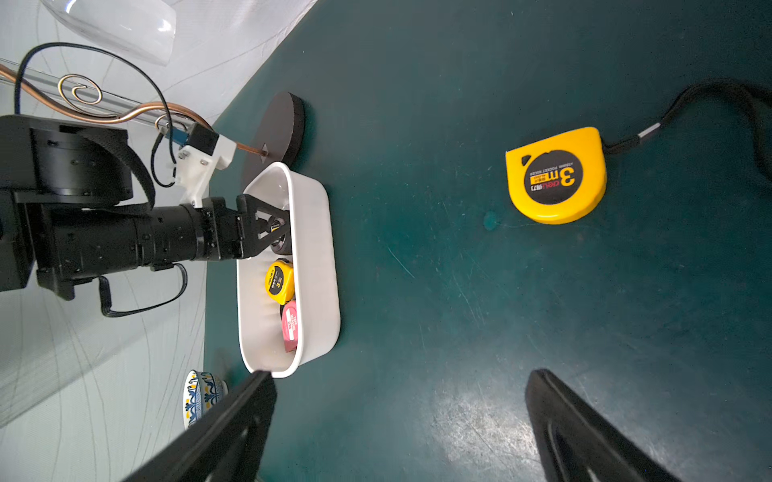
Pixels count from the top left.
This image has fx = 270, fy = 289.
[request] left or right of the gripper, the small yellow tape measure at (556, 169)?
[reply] right
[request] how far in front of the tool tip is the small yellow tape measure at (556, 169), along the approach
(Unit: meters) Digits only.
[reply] 0.119
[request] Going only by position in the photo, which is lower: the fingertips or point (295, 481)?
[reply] point (295, 481)
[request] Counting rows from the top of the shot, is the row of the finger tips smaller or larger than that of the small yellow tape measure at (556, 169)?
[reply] larger
